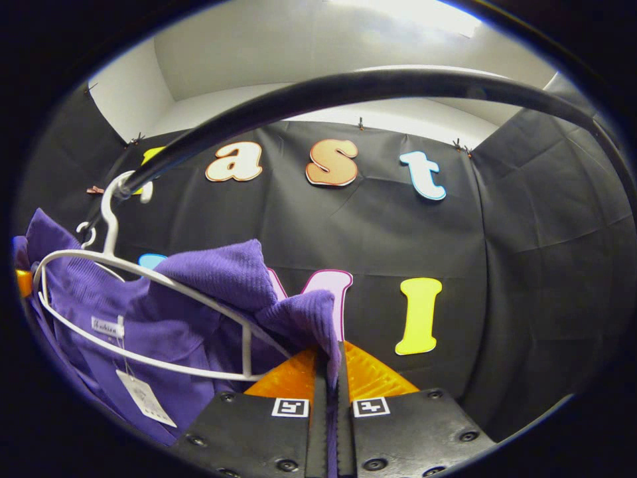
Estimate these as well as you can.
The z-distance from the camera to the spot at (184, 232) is 64.3 cm.
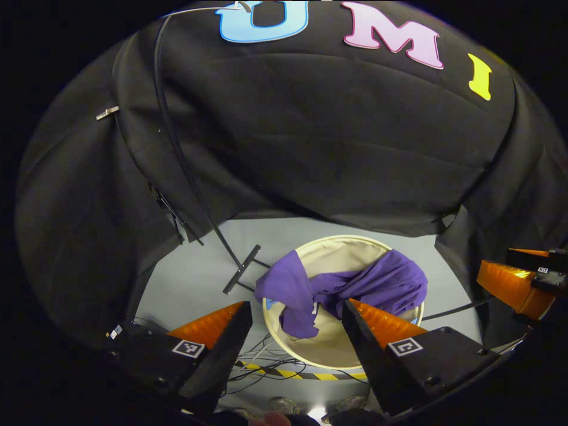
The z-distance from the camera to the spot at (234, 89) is 43.0 cm.
